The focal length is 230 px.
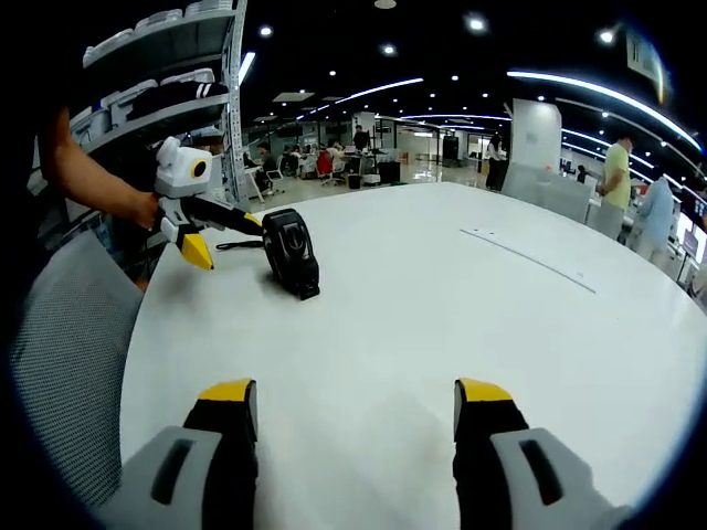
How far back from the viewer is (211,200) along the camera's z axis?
0.280m

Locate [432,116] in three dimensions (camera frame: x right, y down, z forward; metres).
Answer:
(1.999, -4.158, 4.980)

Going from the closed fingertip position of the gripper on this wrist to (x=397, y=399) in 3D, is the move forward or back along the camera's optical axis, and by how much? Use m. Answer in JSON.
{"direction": "forward", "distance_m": 0.022}

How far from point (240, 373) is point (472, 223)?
50.2 centimetres

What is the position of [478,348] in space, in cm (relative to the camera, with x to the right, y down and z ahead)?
(10.8, 6.7, 18.0)

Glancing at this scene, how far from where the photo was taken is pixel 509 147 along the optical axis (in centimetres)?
373.0

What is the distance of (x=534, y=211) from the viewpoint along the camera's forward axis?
0.617m

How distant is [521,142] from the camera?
132.62 inches

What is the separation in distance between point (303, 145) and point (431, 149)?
3.272 m

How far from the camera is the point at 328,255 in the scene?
1.138ft

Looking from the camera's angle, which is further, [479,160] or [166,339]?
[479,160]

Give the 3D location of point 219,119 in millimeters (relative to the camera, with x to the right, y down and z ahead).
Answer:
(-906, -1003, 1088)

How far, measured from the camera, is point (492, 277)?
27.8cm

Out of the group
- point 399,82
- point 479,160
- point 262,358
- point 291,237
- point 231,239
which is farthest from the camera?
point 479,160

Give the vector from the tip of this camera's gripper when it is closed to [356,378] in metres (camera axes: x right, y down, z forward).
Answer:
(-0.005, 0.019, 0.040)

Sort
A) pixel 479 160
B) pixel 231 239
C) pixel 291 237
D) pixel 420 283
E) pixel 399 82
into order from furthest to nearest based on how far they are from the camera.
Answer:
pixel 479 160, pixel 399 82, pixel 231 239, pixel 420 283, pixel 291 237

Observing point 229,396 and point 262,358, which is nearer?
point 229,396

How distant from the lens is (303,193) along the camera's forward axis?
13.111ft

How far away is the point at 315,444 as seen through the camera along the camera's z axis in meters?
0.118

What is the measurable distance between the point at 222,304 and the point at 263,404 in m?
0.153

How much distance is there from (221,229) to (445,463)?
1.232ft

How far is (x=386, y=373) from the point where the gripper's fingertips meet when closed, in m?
0.049

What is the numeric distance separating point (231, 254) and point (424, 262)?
322 millimetres

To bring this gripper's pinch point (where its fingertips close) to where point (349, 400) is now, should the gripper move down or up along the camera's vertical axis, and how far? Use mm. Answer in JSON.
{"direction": "down", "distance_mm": 29}

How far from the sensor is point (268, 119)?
4875 millimetres

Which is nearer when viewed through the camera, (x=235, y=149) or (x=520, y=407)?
(x=520, y=407)

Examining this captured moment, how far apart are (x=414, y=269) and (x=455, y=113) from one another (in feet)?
21.638
